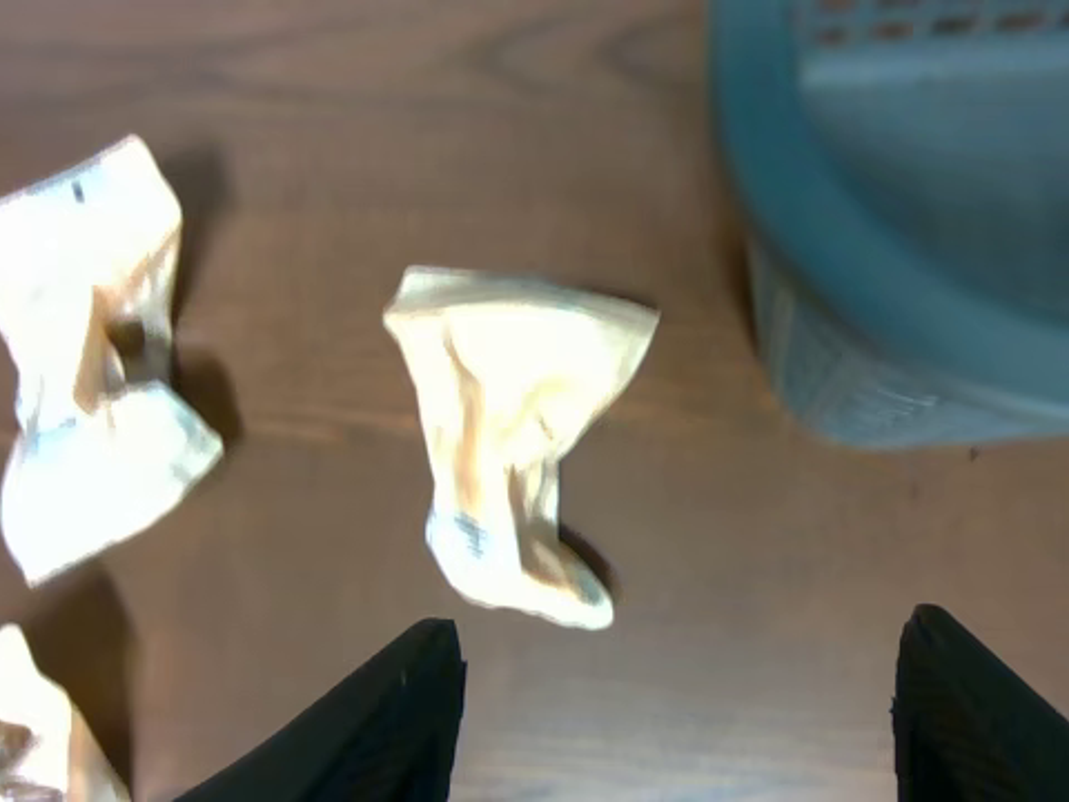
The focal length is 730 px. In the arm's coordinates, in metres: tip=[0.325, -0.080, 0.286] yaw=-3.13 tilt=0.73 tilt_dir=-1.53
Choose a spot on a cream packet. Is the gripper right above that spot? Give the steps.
Cream packet: pixel (7, 749)
Spot straight below the gripper: (646, 617)
Error right in the image: about -0.313 m
Error up in the image: about -0.065 m
Image right, in the arm's axes = (cos(yaw), sin(yaw)) = (cos(-3.13), sin(-3.13)) = (-1.000, -0.012)
Image up, in the arm's axes = (-sin(yaw), cos(yaw)) = (0.012, -1.000)
Move = error right * image right + error up * image up = -0.313 * (-1.000, -0.012) + (-0.065) * (0.012, -1.000) = (0.312, 0.069) m
Goal = tip + move = (0.325, -0.080) + (0.312, 0.069) = (0.637, -0.011) m
Length of the move = sqrt(0.312^2 + 0.069^2) = 0.320 m
Lined up (within 0.02 m)? 0.320 >= 0.02, so no
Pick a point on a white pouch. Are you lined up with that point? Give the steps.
White pouch: pixel (116, 446)
Spot straight below the gripper: (646, 617)
Error right in the image: about -0.262 m
Error up in the image: about 0.080 m
Image right, in the arm's axes = (cos(yaw), sin(yaw)) = (cos(-3.13), sin(-3.13)) = (-1.000, -0.012)
Image up, in the arm's axes = (-sin(yaw), cos(yaw)) = (0.012, -1.000)
Move = error right * image right + error up * image up = -0.262 * (-1.000, -0.012) + 0.080 * (0.012, -1.000) = (0.263, -0.077) m
Goal = tip + move = (0.325, -0.080) + (0.263, -0.077) = (0.588, -0.157) m
Length of the move = sqrt(0.263^2 + (-0.077)^2) = 0.274 m
Lined up (within 0.02 m)? 0.274 >= 0.02, so no
